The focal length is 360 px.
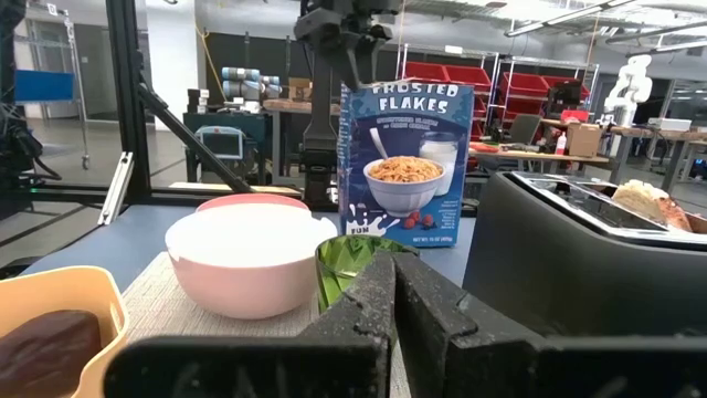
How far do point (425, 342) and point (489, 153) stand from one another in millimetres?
3094

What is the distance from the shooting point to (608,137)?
304.4 centimetres

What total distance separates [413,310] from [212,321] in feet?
1.159

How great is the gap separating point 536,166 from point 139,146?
11.088 ft

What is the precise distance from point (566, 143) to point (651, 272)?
3.354 meters

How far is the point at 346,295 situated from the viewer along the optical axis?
0.243 ft

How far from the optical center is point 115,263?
1.551 ft

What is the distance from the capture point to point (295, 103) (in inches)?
102.29

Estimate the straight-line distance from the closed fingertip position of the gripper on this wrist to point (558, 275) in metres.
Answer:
0.165

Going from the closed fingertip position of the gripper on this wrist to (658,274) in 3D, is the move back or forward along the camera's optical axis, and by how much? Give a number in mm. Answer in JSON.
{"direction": "forward", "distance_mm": 72}

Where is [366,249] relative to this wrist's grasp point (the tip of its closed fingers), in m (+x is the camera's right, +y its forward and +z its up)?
(0.001, 0.251, -0.030)

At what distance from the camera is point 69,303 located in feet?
1.003

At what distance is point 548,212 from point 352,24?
1.273 ft

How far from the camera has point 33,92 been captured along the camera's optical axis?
9.723 ft

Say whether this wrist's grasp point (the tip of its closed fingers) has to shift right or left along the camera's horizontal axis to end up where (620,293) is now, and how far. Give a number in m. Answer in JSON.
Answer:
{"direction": "right", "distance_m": 0.127}

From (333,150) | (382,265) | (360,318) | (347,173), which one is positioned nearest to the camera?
(360,318)

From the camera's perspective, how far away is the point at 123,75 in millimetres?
624

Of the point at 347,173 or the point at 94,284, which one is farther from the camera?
the point at 347,173

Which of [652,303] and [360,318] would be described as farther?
[652,303]

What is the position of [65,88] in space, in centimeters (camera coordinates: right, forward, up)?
(-263.9, 323.4, 102.5)

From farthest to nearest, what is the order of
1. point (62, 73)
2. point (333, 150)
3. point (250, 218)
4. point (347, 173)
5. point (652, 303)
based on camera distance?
point (62, 73) → point (333, 150) → point (347, 173) → point (250, 218) → point (652, 303)

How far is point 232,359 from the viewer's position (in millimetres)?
35

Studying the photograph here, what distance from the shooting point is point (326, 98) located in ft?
2.289

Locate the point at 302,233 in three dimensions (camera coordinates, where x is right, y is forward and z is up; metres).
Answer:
(-0.067, 0.459, -0.042)

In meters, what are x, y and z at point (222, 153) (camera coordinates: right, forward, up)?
(-0.910, 2.460, 0.331)

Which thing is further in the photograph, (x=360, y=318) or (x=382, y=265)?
(x=382, y=265)

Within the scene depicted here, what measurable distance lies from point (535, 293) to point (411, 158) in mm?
316
